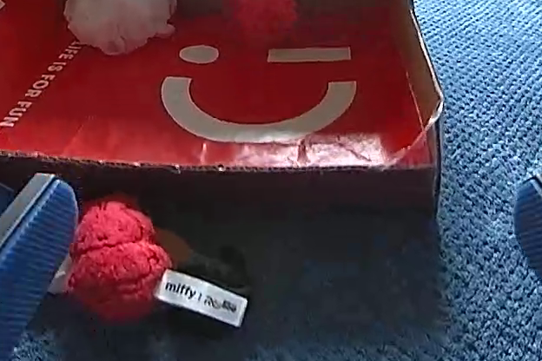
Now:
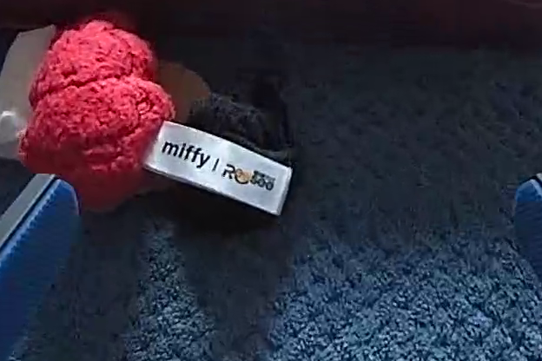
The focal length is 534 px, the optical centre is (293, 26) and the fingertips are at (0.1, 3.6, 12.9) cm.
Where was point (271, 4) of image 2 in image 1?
[231, 192]
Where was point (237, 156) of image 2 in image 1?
[213, 292]
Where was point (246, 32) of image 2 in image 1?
[213, 210]
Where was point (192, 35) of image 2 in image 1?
[175, 208]
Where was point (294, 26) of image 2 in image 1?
[248, 206]
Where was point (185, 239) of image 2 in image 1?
[177, 345]
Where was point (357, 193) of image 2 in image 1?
[290, 315]
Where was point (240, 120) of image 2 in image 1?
[213, 269]
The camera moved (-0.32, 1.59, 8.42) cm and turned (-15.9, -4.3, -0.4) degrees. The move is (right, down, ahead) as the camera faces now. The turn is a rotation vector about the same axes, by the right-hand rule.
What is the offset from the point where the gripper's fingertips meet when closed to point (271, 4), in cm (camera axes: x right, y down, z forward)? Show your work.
In image 1: (231, 192)
Lens distortion: too large to triangulate
Depth by eye ≈ 17.4 cm
Right of the camera = (x - centre x) * depth / focal length = (271 - 293) * 17.4 / 534 = -0.7 cm
Down from the camera = (y - centre y) * depth / focal length = (4 - 26) * 17.4 / 534 = -0.7 cm
Offset = (right, down, depth) - fingertips = (-0.7, -0.7, 17.4) - (0.1, 3.6, 12.9) = (-0.8, -4.3, 4.5) cm
Is that point where the fingertips would close? no
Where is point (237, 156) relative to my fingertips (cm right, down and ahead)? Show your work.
In image 1: (213, 292)
Lens distortion: too large to triangulate
Depth by eye ≈ 12.6 cm
Right of the camera = (x - centre x) * depth / focal length = (237 - 293) * 12.6 / 534 = -1.3 cm
Down from the camera = (y - centre y) * depth / focal length = (156 - 26) * 12.6 / 534 = 3.1 cm
Offset = (right, down, depth) - fingertips = (-1.3, 3.1, 12.6) - (0.1, 3.6, 12.9) = (-1.4, -0.5, -0.3) cm
Is that point where the fingertips would close? yes
